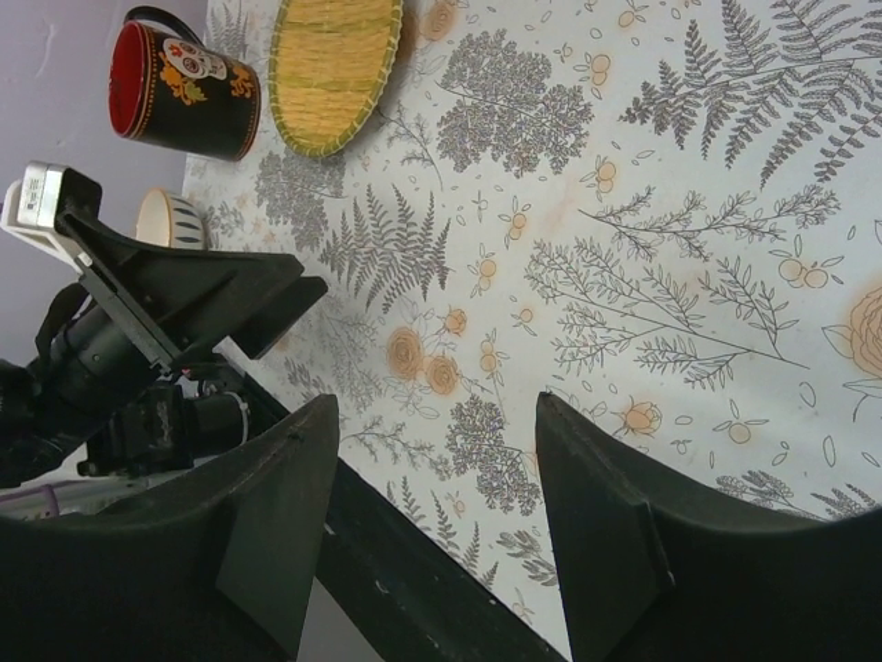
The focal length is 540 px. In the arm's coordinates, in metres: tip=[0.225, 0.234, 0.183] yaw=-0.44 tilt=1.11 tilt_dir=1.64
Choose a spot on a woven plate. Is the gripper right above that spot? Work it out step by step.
Woven plate: at (332, 55)
Spot straight below the gripper: (674, 382)
Gap right in the picture ≈ -0.271 m
Gap up in the picture ≈ 0.263 m
Picture right, in the arm's axes = (cos(yaw), sin(yaw)) = (cos(-0.44), sin(-0.44)) = (0.905, -0.426)
Picture up, in the arm's axes = (-sin(yaw), cos(yaw)) = (0.426, 0.905)
Move = gap right * picture right + gap up * picture up = -0.271 * (0.905, -0.426) + 0.263 * (0.426, 0.905) = (-0.133, 0.353) m
Target = tip + move = (0.225, 0.234) + (-0.133, 0.353) = (0.092, 0.587) m
Length of the move = sqrt((-0.133)^2 + 0.353^2) = 0.377 m
Lined up (within 0.02 m)? 0.377 >= 0.02, so no
